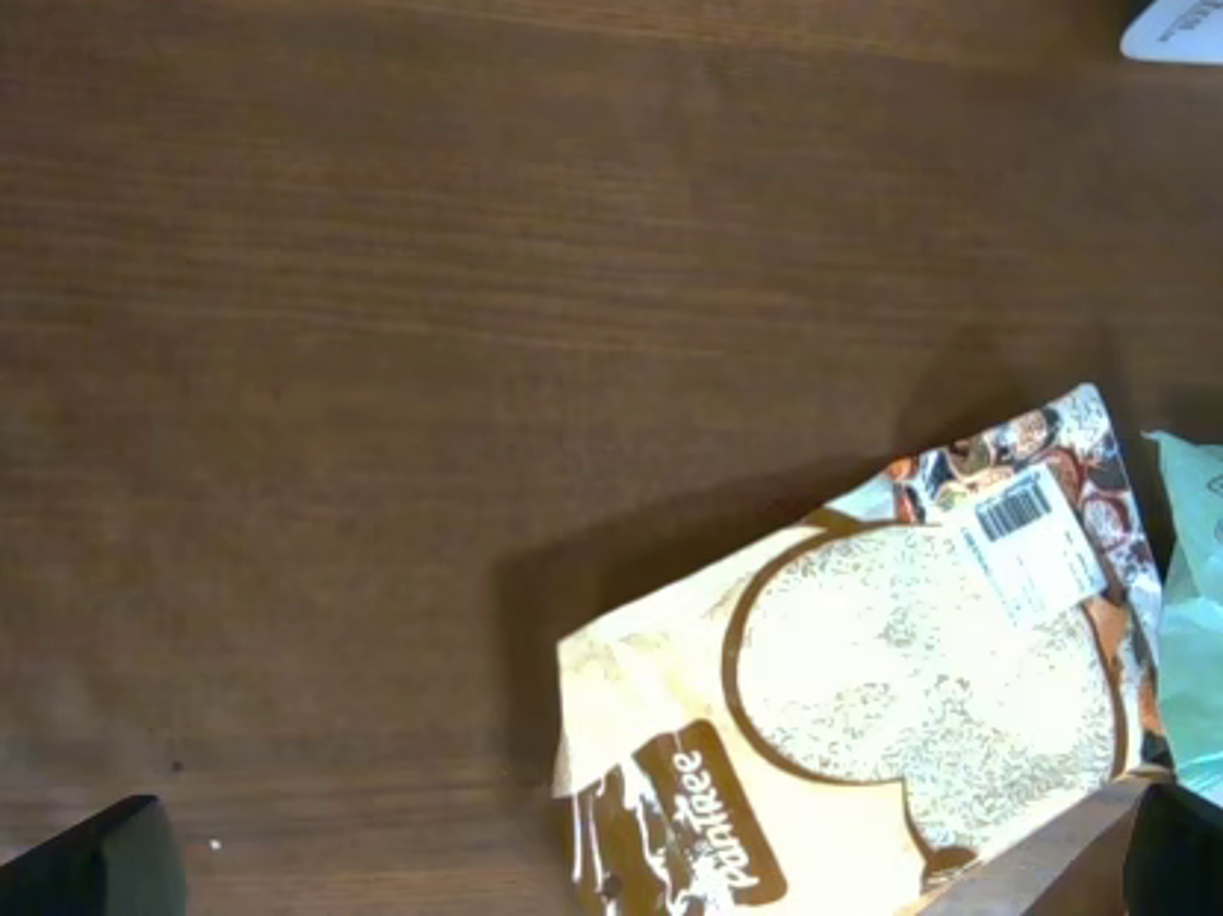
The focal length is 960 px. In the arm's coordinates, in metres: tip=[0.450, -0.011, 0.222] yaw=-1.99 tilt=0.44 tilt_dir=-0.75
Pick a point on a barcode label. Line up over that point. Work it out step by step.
Barcode label: pixel (1006, 513)
Where the gripper would land: (552, 579)
Gap right in the image ≈ 0.156 m
Gap up in the image ≈ 0.024 m
Image right, in the arm's axes = (cos(yaw), sin(yaw)) = (cos(-1.99), sin(-1.99)) = (-0.407, -0.913)
Image up, in the arm's axes = (-sin(yaw), cos(yaw)) = (0.913, -0.407)
Move = gap right × image right + gap up × image up = 0.156 × (-0.407, -0.913) + 0.024 × (0.913, -0.407) = (-0.042, -0.152) m
New position = tip + move = (0.450, -0.011) + (-0.042, -0.152) = (0.408, -0.163) m
Length of the move = √((-0.042)² + (-0.152)²) = 0.158 m
Already lined up (within 0.02 m)? 0.158 ≥ 0.02, so no
